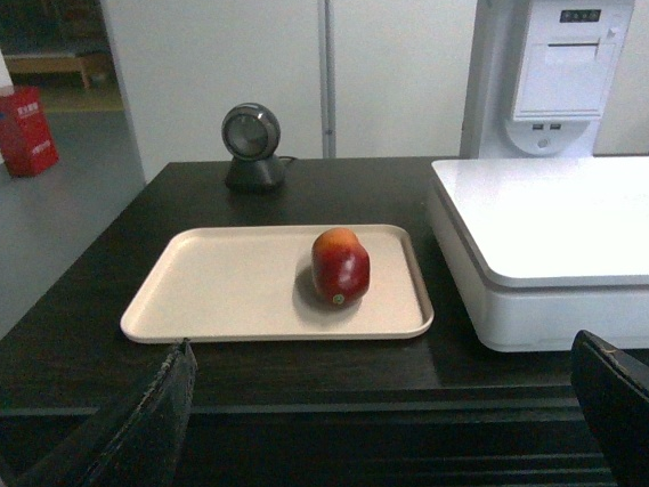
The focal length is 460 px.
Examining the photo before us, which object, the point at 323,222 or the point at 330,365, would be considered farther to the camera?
the point at 323,222

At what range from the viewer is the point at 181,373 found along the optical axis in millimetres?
94

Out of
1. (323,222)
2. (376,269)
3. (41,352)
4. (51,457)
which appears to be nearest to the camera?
(51,457)

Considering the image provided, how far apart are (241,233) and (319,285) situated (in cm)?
20.4

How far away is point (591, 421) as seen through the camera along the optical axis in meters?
0.090

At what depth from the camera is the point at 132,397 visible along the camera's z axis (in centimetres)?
8.1

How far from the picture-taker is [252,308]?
1.527 feet

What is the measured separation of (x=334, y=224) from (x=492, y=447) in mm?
350

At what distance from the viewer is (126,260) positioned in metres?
0.569

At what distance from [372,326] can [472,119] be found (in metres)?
0.393

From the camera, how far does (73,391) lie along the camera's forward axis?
0.382 meters

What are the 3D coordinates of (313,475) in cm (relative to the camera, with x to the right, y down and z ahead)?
(-1.0, 20.2, 39.1)

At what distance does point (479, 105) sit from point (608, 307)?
0.383m

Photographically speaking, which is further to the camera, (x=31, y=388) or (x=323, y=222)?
(x=323, y=222)

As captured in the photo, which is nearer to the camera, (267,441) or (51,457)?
(51,457)

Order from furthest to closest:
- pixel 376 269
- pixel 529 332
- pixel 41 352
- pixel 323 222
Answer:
pixel 323 222 > pixel 376 269 > pixel 41 352 > pixel 529 332

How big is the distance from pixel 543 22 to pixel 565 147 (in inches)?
7.26

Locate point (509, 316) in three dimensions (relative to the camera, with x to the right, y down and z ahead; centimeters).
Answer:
(14.8, 5.9, 36.0)

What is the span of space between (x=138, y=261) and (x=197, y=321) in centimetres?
16.2

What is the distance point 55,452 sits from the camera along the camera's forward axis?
0.232ft

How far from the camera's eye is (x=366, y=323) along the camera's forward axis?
43.7 cm

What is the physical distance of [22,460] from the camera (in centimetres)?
40.0

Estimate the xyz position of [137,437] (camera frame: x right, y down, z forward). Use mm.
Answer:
(-31, 33, 77)
